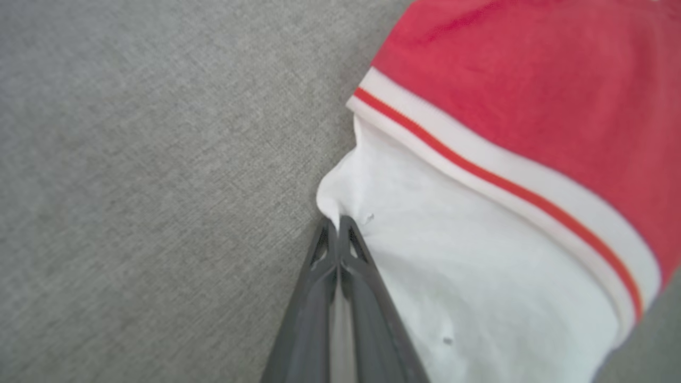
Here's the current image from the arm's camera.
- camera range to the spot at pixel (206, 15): 12cm.
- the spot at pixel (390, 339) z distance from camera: 6cm.
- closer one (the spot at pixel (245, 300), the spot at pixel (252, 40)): The spot at pixel (245, 300).
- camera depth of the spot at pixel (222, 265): 10cm.
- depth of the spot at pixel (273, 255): 10cm.
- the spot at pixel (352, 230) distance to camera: 9cm.
